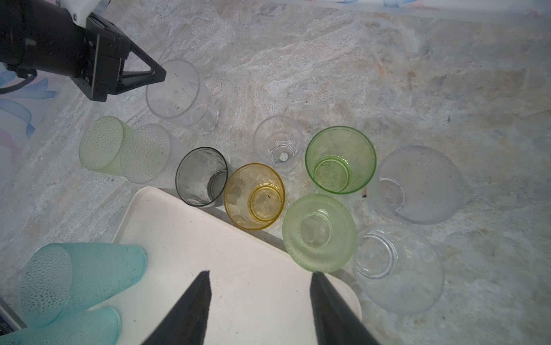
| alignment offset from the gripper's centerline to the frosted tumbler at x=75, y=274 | Left by 20 cm; down by 10 cm. |
